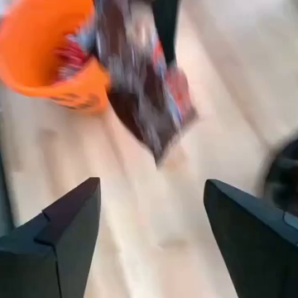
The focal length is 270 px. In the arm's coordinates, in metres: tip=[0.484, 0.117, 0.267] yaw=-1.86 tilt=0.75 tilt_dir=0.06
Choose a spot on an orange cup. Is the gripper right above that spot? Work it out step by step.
Orange cup: pixel (40, 50)
Spot straight below the gripper: (206, 225)
Gap right in the image ≈ -0.209 m
Gap up in the image ≈ 0.248 m
Image right, in the arm's axes = (cos(yaw), sin(yaw)) = (cos(-1.86), sin(-1.86)) = (-0.285, -0.958)
Image up, in the arm's axes = (-sin(yaw), cos(yaw)) = (0.958, -0.285)
Move = gap right × image right + gap up × image up = -0.209 × (-0.285, -0.958) + 0.248 × (0.958, -0.285) = (0.297, 0.130) m
Target = tip + move = (0.484, 0.117) + (0.297, 0.130) = (0.781, 0.247) m
Length of the move = √(0.297² + 0.130²) = 0.324 m
Lined up (within 0.02 m)? 0.324 ≥ 0.02, so no
